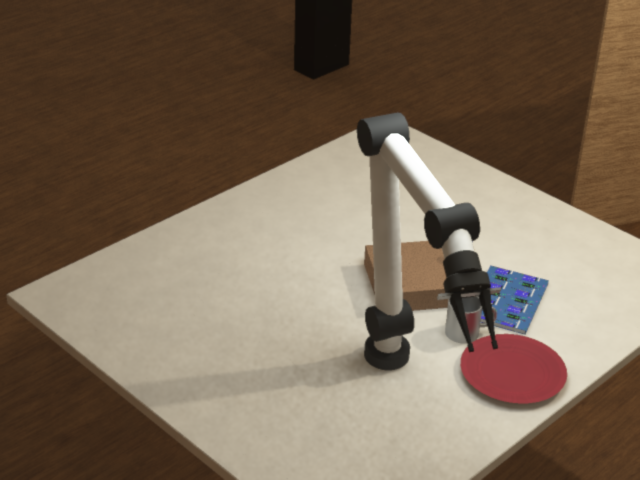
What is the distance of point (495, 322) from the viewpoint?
270.8 centimetres

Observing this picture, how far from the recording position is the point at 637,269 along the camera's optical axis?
2916 mm

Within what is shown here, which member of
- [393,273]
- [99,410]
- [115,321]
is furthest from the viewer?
[99,410]

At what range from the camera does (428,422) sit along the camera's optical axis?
2448 mm

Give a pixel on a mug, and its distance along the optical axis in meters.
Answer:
(471, 317), 2.622 meters

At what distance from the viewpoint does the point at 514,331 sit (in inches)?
106.32

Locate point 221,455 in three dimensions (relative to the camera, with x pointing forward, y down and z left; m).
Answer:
(2.353, 0.422, 0.193)

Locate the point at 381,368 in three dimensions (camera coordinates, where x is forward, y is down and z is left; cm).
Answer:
(257.2, 27.5, -13.2)

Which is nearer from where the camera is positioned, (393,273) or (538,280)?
(393,273)

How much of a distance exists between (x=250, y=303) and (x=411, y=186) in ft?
1.991

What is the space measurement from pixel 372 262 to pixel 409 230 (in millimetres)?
253

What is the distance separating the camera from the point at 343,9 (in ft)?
16.319

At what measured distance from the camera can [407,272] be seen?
109.41 inches

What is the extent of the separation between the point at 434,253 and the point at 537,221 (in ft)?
1.236

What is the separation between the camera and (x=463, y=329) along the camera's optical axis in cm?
218.5

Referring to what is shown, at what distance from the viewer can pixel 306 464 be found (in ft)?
7.675

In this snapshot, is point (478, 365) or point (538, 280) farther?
point (538, 280)

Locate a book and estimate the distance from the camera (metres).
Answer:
(515,298), 2.784 metres

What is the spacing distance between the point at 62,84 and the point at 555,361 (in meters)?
2.952
